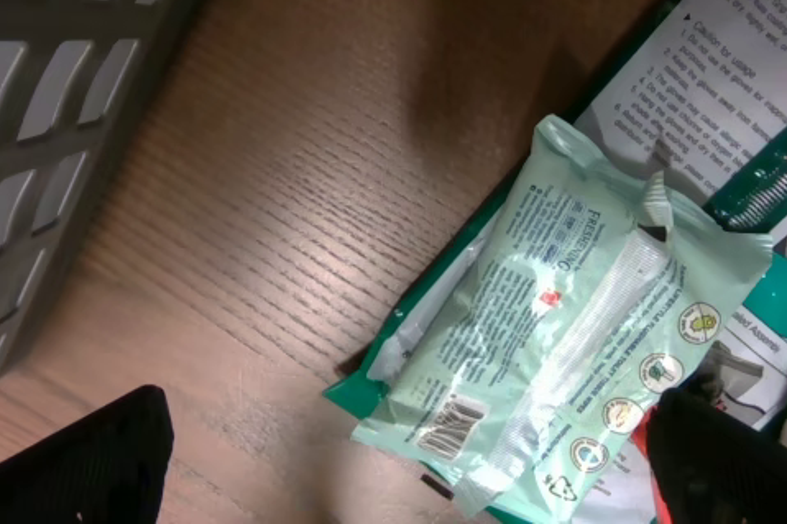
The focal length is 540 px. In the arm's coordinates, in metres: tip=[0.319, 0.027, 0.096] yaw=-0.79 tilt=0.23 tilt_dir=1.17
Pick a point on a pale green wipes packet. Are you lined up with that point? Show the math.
Pale green wipes packet: at (582, 327)
Going straight down, the gripper lands at: (428, 249)
Offset right in the image ≈ 0.050 m
Offset up in the image ≈ -0.013 m
Image right, in the arm's axes = (cos(yaw), sin(yaw)) = (cos(-0.79), sin(-0.79)) = (0.704, -0.710)
Image up, in the arm's axes = (-sin(yaw), cos(yaw)) = (0.710, 0.704)
Move = offset right · image right + offset up · image up = 0.050 · (0.704, -0.710) + (-0.013) · (0.710, 0.704) = (0.026, -0.045) m
Goal = tip + move = (0.319, 0.027) + (0.026, -0.045) = (0.345, -0.018) m
Length of the move = √(0.026² + (-0.045)²) = 0.052 m
Lined up (within 0.02 m)? 0.052 ≥ 0.02, so no
